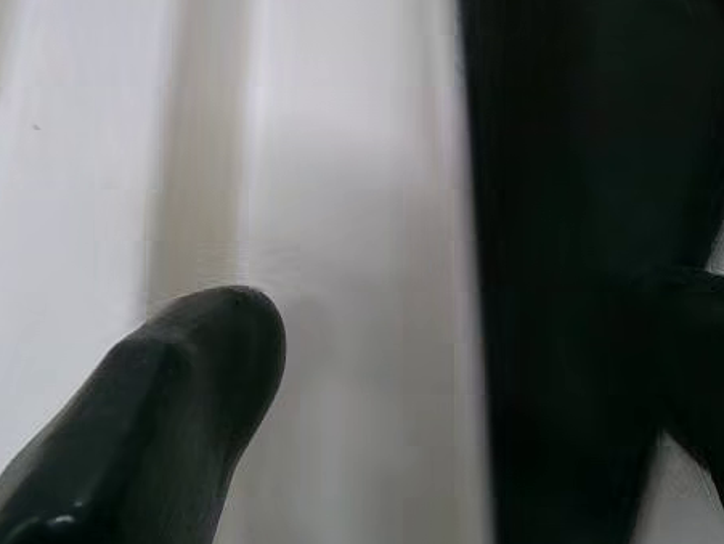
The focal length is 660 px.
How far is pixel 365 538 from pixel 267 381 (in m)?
0.03

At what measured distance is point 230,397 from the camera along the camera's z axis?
0.08 meters

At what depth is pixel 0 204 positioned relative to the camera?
14.6 centimetres

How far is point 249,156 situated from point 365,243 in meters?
0.04

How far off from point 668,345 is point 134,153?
11.1 cm

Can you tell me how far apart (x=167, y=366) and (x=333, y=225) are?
6.6 centimetres

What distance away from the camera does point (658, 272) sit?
0.10 metres

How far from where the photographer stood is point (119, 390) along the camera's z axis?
0.218 feet

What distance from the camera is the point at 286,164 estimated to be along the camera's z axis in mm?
139

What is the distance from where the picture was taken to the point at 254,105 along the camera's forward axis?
0.15 meters

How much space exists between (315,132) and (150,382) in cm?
8.5

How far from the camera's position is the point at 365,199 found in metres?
0.13

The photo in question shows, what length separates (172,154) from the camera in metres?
0.14

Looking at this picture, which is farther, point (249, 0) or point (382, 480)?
point (249, 0)

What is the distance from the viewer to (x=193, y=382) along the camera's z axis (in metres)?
0.07

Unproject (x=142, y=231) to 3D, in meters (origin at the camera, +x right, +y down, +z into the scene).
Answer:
(-0.044, -0.008, 0.133)

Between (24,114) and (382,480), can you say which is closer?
(382,480)

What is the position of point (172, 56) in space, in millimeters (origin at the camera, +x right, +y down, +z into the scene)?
(-42, -48, 147)

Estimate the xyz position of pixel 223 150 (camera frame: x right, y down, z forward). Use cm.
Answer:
(-3.0, -2.7, 14.3)

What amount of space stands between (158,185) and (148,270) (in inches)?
0.76
